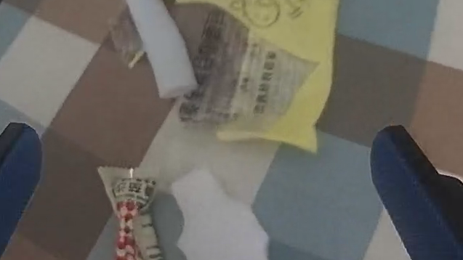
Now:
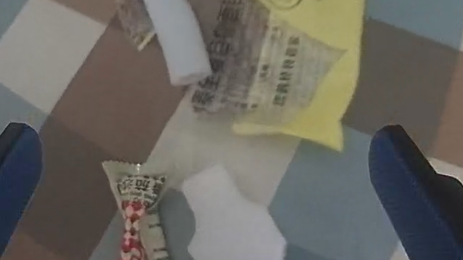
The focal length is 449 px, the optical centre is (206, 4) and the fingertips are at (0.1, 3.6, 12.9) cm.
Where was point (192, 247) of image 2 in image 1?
[182, 243]
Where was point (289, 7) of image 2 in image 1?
[267, 25]
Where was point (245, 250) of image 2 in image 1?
[230, 245]
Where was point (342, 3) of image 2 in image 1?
[315, 21]
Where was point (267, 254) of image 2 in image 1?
[251, 248]
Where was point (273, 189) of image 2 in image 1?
[255, 190]
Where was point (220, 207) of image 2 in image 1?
[206, 206]
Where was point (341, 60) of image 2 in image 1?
[315, 72]
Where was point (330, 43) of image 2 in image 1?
[304, 56]
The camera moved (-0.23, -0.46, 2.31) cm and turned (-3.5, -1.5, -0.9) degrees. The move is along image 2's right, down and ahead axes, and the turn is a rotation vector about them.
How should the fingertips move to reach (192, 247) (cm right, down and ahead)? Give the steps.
Same point in image 1: (182, 243)
Lens distortion: significant, but it mostly cancels in the depth
Corrected for the turn = (182, 243) rotated by (3.5, 1.5, 0.9) degrees = (191, 208)
Parallax in y = 208 - 247 = -39 px
Pixels from centre = 208 - 4 = 204 px
Depth = (focal length · move down - pixels from centre · move ahead) / parallax = (449 · (-0.46) - 204 · 2.31) / (-39) = (-206.54 - 471.24) / (-39) = -677.78 / (-39) = 17.4 cm
Right of the camera ≈ -0.6 cm
Down from the camera ≈ 10.5 cm
Offset = (right, down, depth) - fingertips = (-0.6, 10.5, 17.4) - (0.1, 3.6, 12.9) = (-0.7, 6.9, 4.5) cm
Would the fingertips close on that exact spot? no
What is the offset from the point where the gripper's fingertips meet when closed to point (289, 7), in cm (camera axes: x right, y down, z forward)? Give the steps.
Same point in image 1: (267, 25)
Lens distortion: too large to triangulate
Estimated depth ≈ 23.8 cm
Right of the camera = (x - centre x) · depth / focal length = (289 - 206) · 23.8 / 449 = 4.4 cm
Down from the camera = (y - centre y) · depth / focal length = (7 - 4) · 23.8 / 449 = 0.2 cm
Offset = (right, down, depth) - fingertips = (4.4, 0.2, 23.8) - (0.1, 3.6, 12.9) = (4.3, -3.4, 10.9) cm
Would the fingertips close on that exact spot? no
